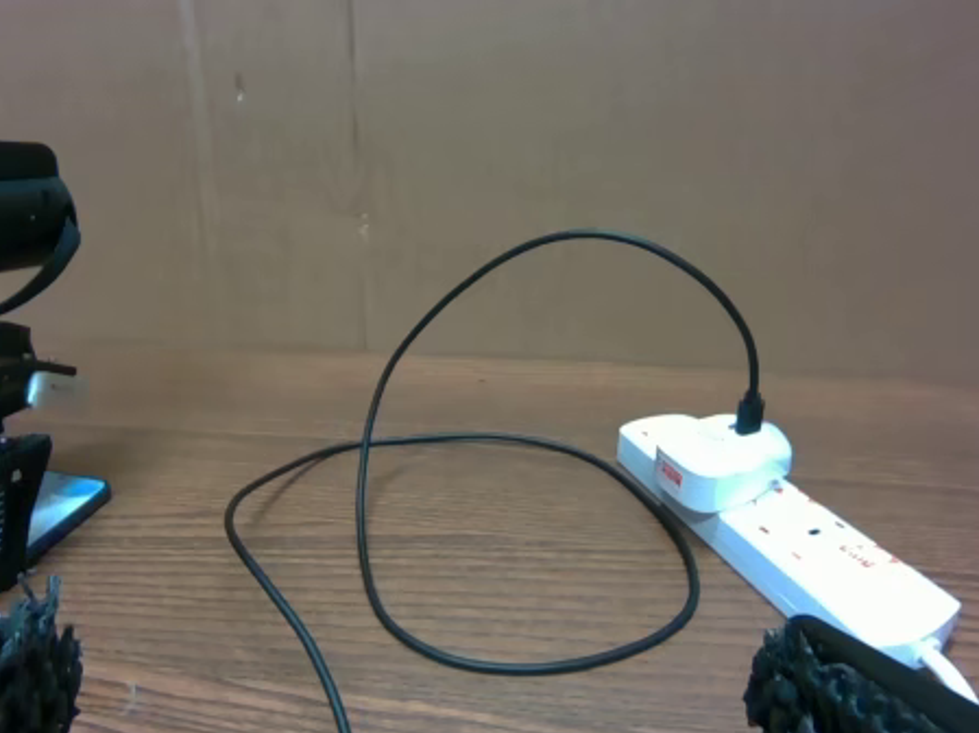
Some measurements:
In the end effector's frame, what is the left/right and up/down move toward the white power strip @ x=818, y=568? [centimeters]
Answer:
18.1 centimeters right, 14.3 centimeters down.
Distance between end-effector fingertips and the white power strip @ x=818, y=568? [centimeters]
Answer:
30.2 centimeters.
